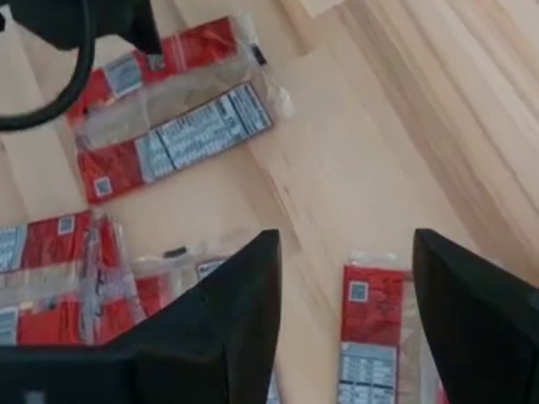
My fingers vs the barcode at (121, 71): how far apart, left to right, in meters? Left: 0.166 meters
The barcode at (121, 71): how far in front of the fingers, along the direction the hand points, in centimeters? About 29.7 centimeters
